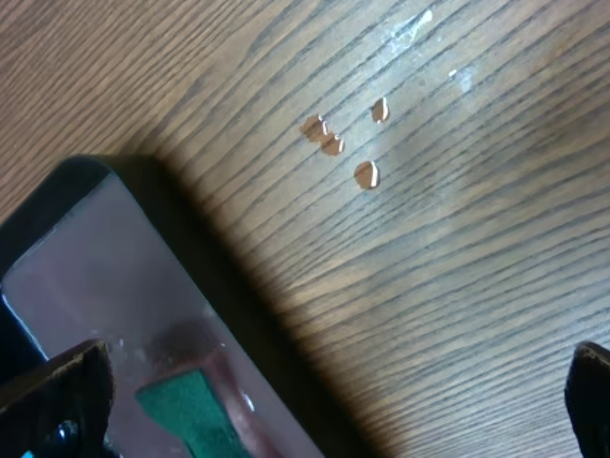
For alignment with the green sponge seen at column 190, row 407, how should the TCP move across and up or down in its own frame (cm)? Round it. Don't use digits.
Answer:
Left eight centimetres / down fifteen centimetres.
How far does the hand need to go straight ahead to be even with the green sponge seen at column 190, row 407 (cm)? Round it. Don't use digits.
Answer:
Twelve centimetres.
